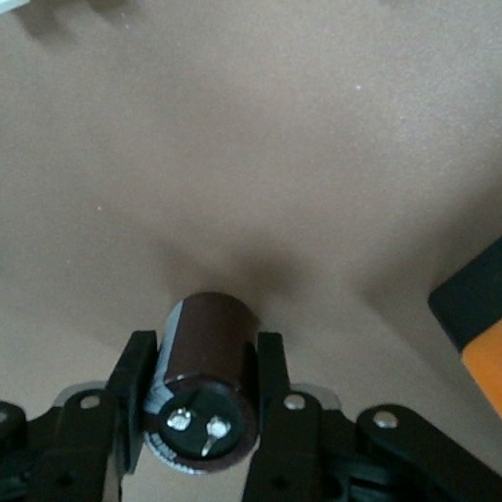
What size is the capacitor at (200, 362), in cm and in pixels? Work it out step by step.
True size ≈ 5.0 cm
Endpoints: (200, 293), (200, 473)
Apparent size = 473 - 293 = 180 px
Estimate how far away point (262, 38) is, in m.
0.15
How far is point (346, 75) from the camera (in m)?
0.15
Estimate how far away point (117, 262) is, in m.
0.17
